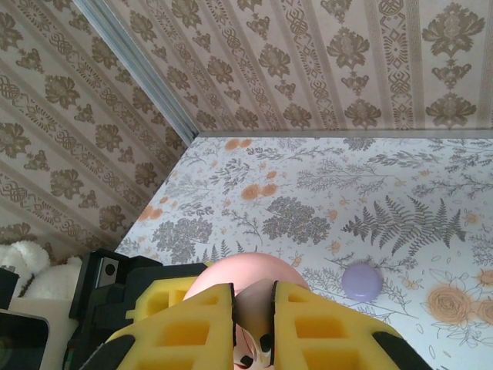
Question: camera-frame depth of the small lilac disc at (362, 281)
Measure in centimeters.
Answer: I'd say 37.9 centimeters.

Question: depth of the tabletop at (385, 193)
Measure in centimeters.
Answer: I'd say 47.2 centimeters.

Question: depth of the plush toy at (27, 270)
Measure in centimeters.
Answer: I'd say 53.5 centimeters.

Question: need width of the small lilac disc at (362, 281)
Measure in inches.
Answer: The small lilac disc at (362, 281): about 2.0 inches.

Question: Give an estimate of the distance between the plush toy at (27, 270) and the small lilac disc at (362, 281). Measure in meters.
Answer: Estimated: 0.565 meters.

